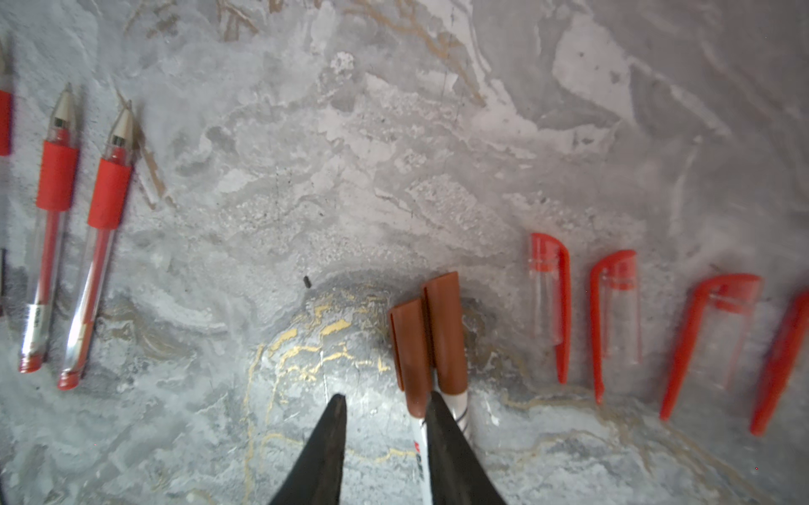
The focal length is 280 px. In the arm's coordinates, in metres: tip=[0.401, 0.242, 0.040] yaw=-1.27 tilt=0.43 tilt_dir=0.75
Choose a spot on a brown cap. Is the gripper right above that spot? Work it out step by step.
Brown cap: at (442, 290)
Going straight down, the gripper lands at: (393, 372)
Gap right in the picture ≈ 0.019 m
Gap up in the picture ≈ 0.036 m
Picture right, in the arm's axes = (cos(yaw), sin(yaw)) = (cos(-1.27), sin(-1.27)) = (0.296, -0.955)
Picture up, in the arm's axes = (-sin(yaw), cos(yaw)) = (0.955, 0.296)
Move = gap right · picture right + gap up · picture up = 0.019 · (0.296, -0.955) + 0.036 · (0.955, 0.296) = (0.040, -0.007) m
Goal = tip + move = (0.401, 0.242) + (0.040, -0.007) = (0.441, 0.235) m
Length of the move = √(0.040² + (-0.007)²) = 0.041 m
Lined up (within 0.02 m)? 0.041 ≥ 0.02, so no
